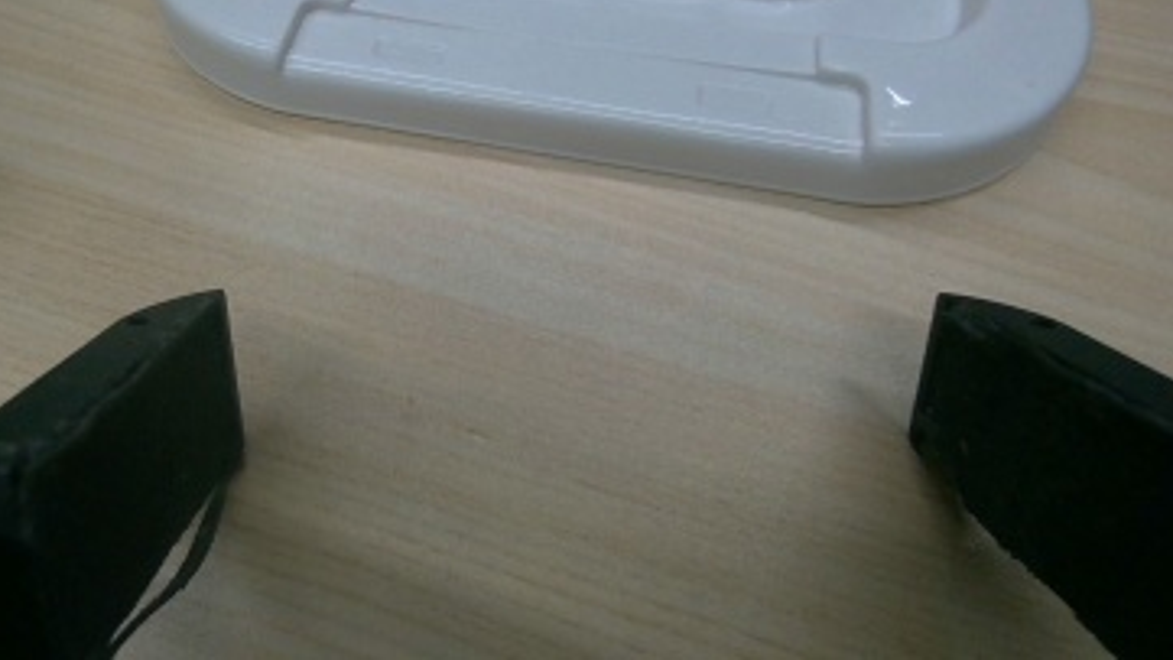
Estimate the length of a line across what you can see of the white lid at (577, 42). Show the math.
Physical size ≈ 15.1 cm
Opposite edges: (177, 42), (1086, 42)
Apparent size = 1086 − 177 = 909 px
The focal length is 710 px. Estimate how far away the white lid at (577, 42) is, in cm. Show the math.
Distance from the camera = focal length × physical size ÷ apparent size = 710 × 15.1 ÷ 909 = 11.8 cm
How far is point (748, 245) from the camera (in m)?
0.111
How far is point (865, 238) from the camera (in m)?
0.112
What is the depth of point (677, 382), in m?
0.101
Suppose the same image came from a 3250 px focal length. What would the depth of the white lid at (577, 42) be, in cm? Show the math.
Distance from the camera = focal length × physical size ÷ apparent size = 3250 × 15.1 ÷ 909 = 54.0 cm
